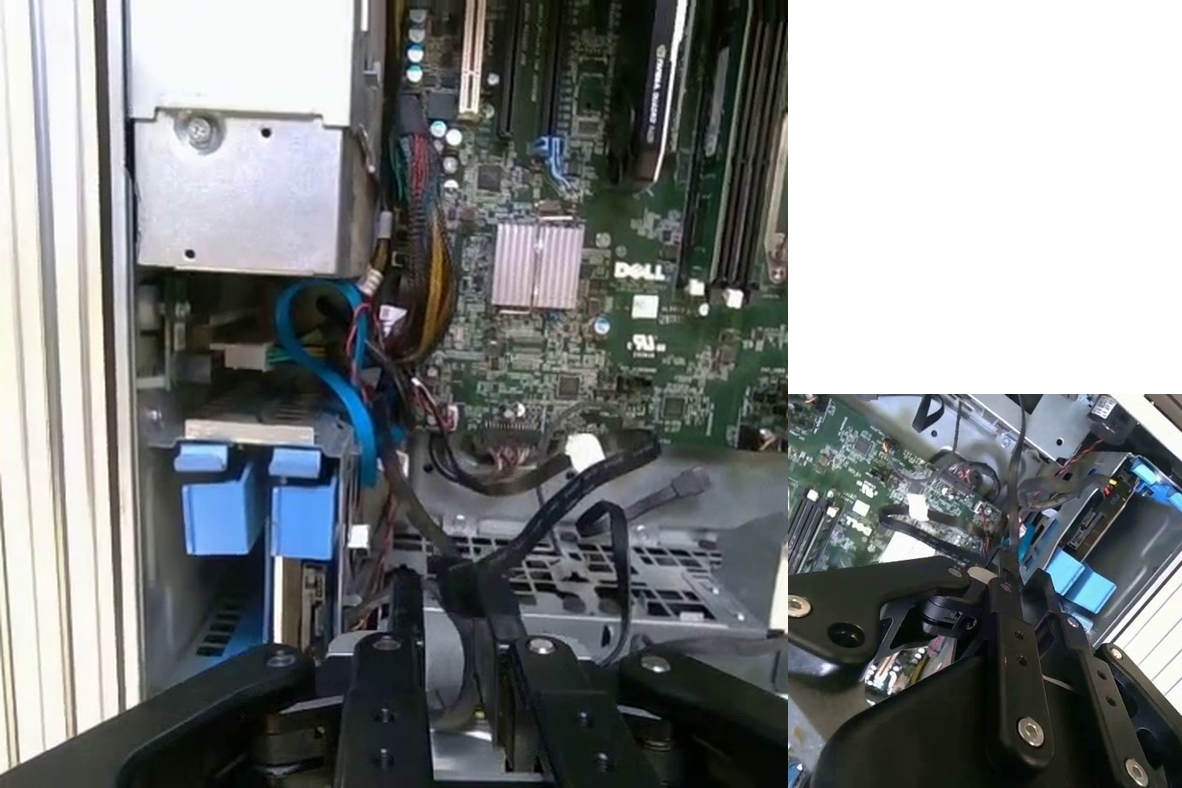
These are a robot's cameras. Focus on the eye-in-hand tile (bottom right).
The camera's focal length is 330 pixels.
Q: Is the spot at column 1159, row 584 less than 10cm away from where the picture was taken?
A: No.
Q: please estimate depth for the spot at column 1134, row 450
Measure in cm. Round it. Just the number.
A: 20
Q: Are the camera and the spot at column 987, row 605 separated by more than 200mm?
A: No.
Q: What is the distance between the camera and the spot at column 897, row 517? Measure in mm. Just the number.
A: 210
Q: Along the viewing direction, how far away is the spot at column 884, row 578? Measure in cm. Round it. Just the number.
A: 9
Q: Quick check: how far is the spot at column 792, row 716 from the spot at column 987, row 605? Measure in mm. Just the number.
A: 61
